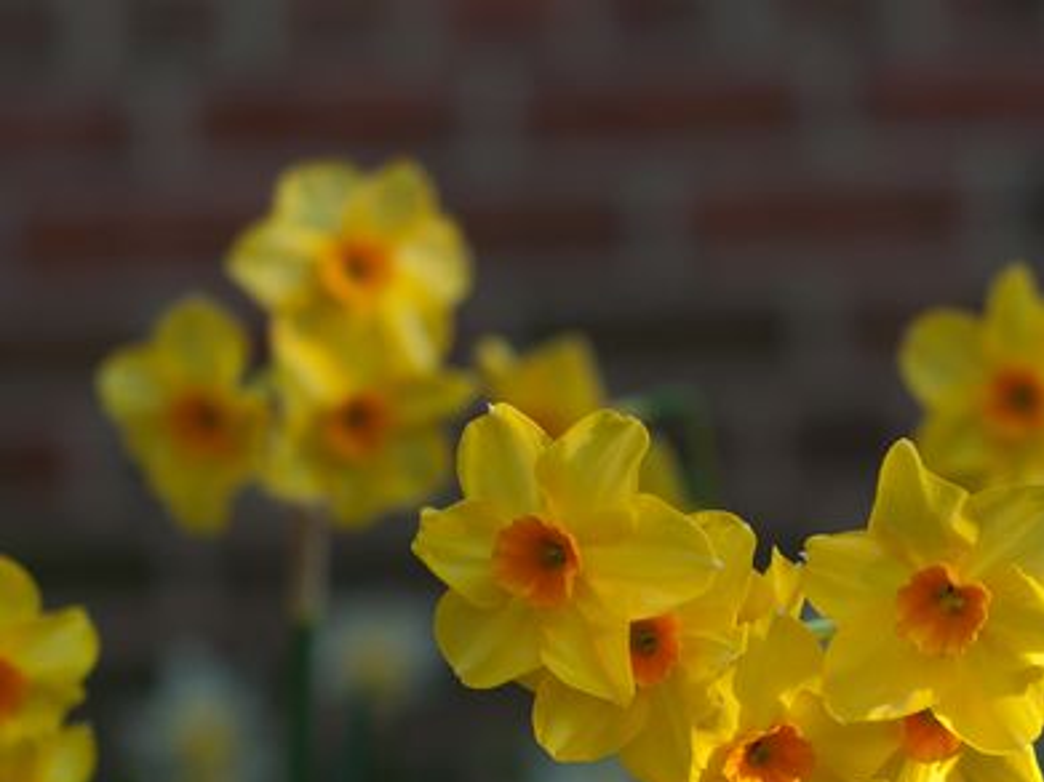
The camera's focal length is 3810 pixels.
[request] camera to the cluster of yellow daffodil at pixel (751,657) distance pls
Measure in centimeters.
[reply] about 50.6 cm
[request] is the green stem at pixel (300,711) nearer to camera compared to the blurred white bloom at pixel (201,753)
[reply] yep
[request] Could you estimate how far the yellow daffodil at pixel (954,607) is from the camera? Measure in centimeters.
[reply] about 50.7 cm
